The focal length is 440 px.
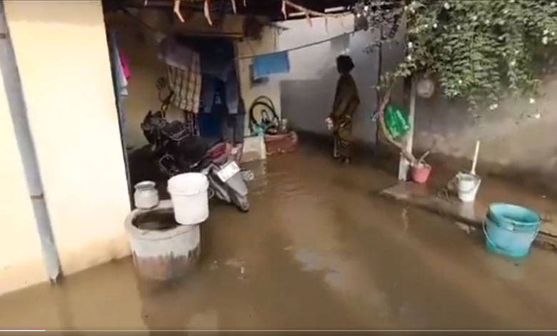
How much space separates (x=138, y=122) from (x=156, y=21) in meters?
1.42

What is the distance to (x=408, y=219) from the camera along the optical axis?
423 centimetres

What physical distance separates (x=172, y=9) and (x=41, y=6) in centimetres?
247

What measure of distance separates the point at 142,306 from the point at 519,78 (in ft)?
11.5

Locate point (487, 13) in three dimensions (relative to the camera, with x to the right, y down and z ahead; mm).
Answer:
(1607, -1190, 3379)

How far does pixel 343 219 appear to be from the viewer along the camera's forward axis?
14.1 feet

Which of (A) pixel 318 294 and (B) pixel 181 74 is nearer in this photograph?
(A) pixel 318 294

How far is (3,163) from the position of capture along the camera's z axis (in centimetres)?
297

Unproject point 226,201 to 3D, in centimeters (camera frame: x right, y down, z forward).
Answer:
(-55, 35, 463)

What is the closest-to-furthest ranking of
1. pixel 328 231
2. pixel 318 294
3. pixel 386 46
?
1. pixel 318 294
2. pixel 328 231
3. pixel 386 46

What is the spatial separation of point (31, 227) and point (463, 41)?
365 centimetres

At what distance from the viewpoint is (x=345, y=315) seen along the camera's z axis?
9.34ft

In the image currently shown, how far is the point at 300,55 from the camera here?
7402 millimetres

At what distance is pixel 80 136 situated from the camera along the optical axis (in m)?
3.18

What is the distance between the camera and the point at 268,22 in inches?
240

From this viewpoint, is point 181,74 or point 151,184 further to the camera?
point 181,74

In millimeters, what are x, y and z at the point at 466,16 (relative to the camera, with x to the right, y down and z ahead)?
(1501, -1205, 3502)

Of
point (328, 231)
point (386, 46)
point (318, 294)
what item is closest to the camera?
point (318, 294)

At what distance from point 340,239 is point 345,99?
8.25 feet

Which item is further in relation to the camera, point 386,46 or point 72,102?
point 386,46

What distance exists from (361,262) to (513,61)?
2.04 meters

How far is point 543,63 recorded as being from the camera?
4.20 meters

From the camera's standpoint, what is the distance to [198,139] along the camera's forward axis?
16.0ft
